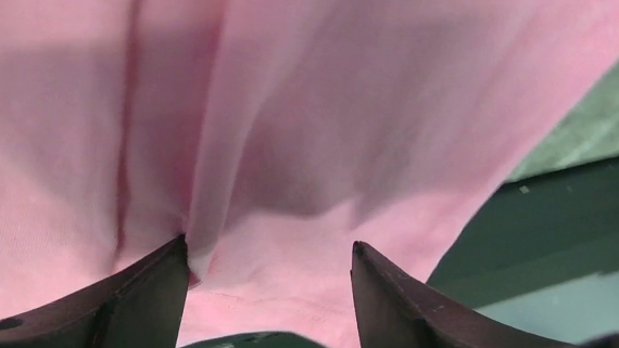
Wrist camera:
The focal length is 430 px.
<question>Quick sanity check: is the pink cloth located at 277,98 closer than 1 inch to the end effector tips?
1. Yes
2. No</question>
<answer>2</answer>
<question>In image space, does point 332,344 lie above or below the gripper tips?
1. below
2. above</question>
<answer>1</answer>
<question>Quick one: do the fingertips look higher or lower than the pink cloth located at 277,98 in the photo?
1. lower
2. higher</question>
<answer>1</answer>
